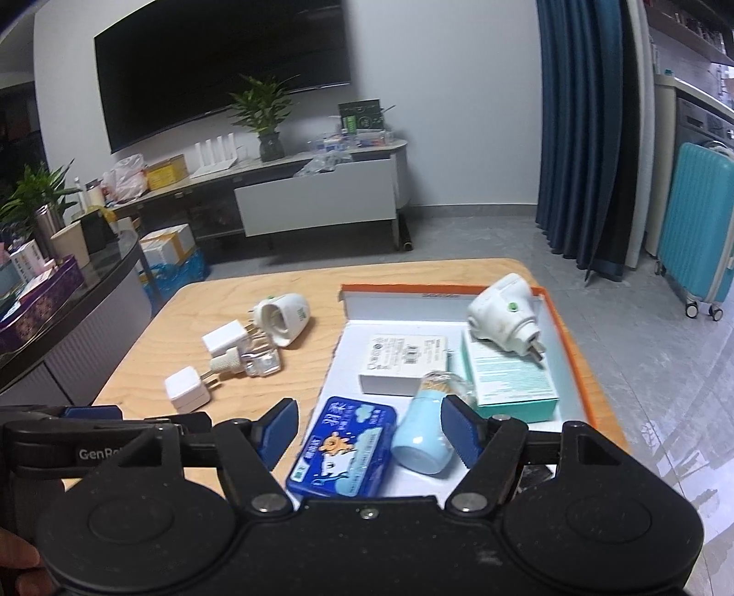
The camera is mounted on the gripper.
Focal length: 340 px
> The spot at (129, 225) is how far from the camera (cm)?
Looks like 124 centimeters.
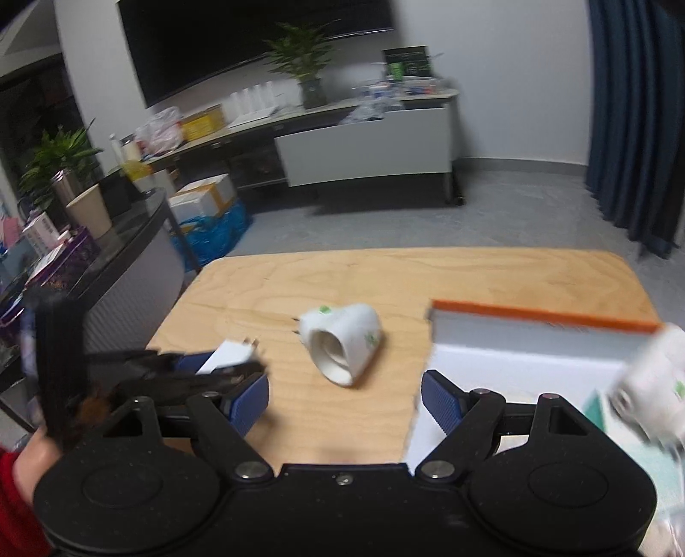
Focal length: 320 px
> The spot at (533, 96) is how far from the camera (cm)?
Looks like 103 centimeters.
